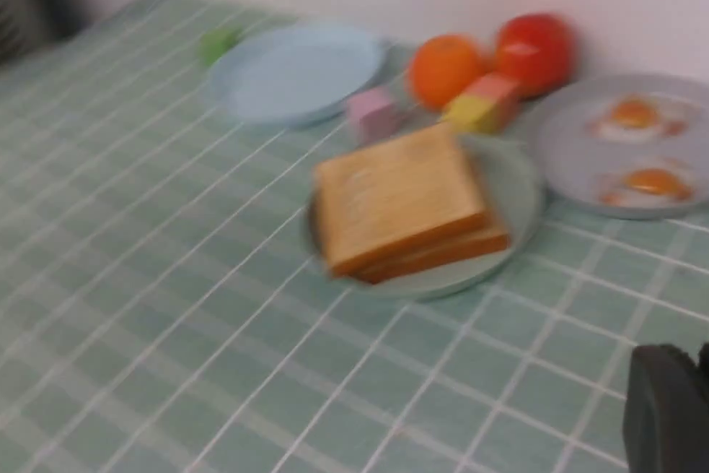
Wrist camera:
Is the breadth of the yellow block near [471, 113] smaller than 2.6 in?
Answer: Yes.
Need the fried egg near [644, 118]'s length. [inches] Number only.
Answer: 3.0
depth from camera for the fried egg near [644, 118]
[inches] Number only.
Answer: 22.4
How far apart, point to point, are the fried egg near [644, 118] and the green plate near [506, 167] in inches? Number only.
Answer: 5.3
